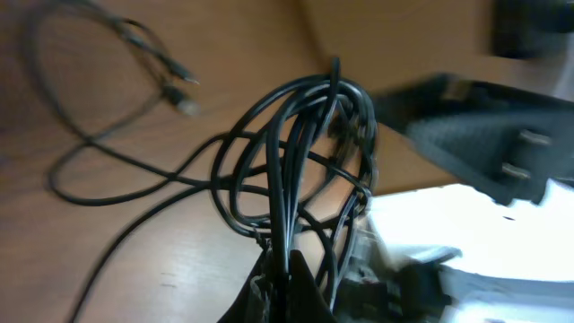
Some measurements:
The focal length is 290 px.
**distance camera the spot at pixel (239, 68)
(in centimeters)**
39.9 centimeters

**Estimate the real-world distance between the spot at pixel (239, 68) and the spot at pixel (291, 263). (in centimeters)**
36.0 centimeters

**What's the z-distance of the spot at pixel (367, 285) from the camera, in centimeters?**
46.5 centimeters

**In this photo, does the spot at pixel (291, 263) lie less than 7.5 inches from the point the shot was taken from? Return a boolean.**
True

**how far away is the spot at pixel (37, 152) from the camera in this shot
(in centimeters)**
17.1 centimeters

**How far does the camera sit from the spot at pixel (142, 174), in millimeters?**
228 millimeters

